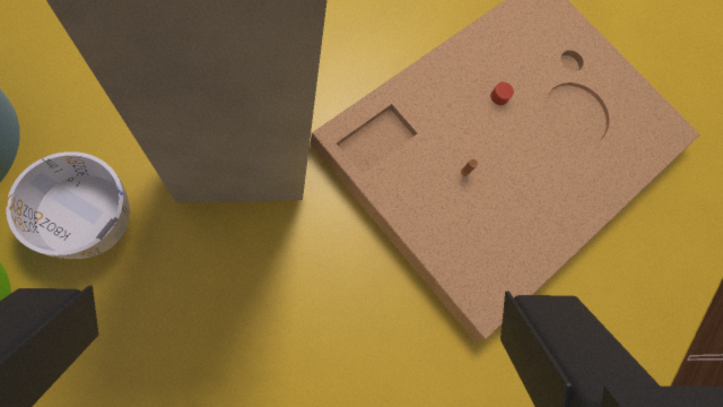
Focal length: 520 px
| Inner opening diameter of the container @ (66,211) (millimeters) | 47 |
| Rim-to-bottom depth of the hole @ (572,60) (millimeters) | 5 |
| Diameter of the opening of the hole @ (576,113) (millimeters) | 42 |
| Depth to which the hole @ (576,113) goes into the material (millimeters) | 3 |
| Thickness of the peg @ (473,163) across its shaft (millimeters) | 5 |
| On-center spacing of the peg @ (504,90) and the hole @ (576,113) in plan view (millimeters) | 48 |
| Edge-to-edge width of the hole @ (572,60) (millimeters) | 15 |
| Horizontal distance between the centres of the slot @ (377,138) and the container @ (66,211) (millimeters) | 158 |
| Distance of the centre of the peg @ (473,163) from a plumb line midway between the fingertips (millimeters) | 132 |
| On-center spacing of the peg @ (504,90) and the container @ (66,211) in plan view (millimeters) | 238 |
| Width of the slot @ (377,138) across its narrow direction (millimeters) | 23 |
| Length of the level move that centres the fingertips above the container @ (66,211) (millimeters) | 125 |
